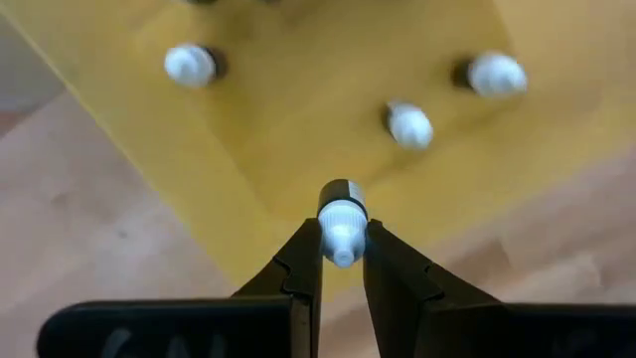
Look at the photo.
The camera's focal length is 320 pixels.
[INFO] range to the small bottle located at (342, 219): 0.10m
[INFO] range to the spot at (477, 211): 0.21m
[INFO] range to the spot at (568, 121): 0.19m
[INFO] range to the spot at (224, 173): 0.20m
